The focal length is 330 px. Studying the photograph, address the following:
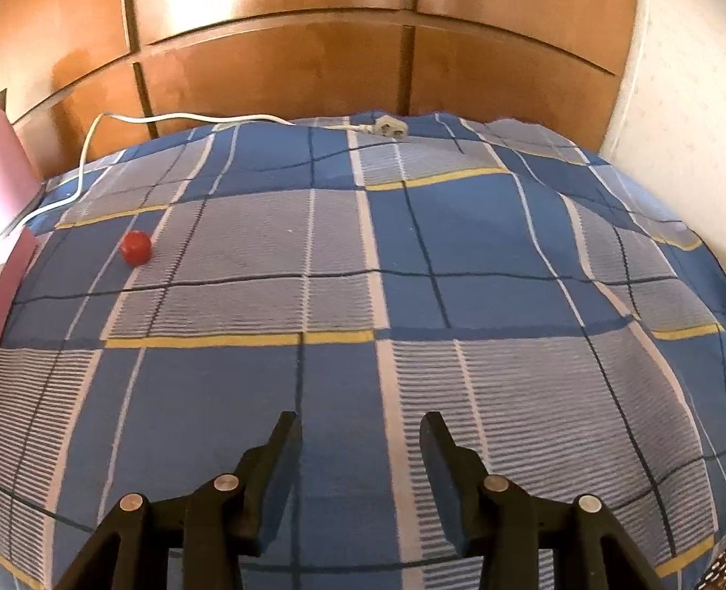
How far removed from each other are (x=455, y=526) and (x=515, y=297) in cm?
15.8

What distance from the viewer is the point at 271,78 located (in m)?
0.374

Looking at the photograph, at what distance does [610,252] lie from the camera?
206 mm

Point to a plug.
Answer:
(389,128)

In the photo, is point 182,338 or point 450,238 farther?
point 450,238

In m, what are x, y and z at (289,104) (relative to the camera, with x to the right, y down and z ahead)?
(-0.102, -0.275, 0.407)

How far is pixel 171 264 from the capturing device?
0.667 feet

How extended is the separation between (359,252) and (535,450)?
152mm

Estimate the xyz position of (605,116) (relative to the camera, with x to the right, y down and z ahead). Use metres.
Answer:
(0.429, -0.338, 0.407)

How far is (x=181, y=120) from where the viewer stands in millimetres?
384

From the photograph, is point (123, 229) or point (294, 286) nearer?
point (294, 286)

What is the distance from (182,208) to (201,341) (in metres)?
0.155

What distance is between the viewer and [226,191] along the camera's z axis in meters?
0.267

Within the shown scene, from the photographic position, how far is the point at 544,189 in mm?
235

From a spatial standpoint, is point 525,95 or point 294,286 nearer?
point 294,286

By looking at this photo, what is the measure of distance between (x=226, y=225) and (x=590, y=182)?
1.375 ft

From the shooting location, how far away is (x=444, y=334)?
16.6 centimetres

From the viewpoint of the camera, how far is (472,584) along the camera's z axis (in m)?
0.079

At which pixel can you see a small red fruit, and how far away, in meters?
[135,246], 0.194 meters
